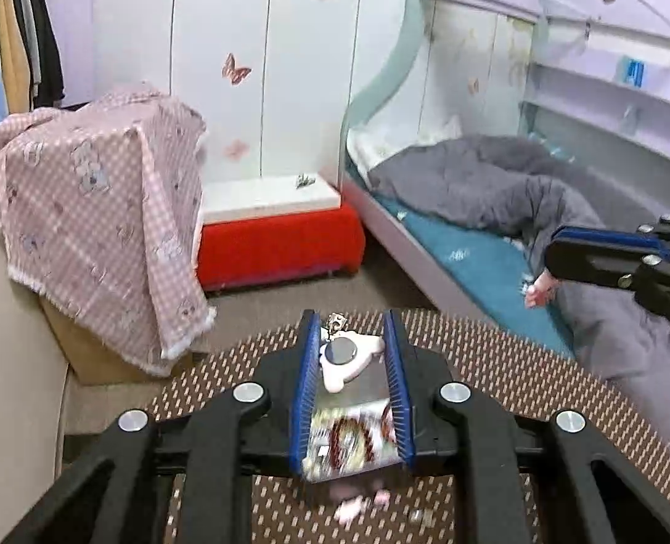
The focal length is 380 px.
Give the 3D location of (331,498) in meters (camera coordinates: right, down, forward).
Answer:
(-0.005, 0.175, 0.256)

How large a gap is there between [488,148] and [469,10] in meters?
0.755

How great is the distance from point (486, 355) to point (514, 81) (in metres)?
2.001

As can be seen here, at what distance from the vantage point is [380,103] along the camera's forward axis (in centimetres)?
162.5

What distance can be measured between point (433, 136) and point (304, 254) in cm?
92.4

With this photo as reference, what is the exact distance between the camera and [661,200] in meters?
1.235

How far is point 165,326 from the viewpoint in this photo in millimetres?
899

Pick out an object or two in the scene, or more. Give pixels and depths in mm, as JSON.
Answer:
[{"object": "metal box", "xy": [350, 438], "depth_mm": 317}]

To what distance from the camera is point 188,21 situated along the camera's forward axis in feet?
3.860

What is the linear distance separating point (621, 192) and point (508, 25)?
1.145 meters

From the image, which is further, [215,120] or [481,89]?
[481,89]

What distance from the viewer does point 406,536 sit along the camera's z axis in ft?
0.802

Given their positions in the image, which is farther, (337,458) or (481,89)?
(481,89)

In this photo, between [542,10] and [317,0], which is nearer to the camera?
[317,0]

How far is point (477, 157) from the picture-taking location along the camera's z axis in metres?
1.488

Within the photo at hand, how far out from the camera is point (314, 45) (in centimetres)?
140.7

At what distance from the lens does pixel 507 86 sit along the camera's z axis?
5.908ft

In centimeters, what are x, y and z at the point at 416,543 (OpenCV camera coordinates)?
(5.9, 21.6, 23.8)
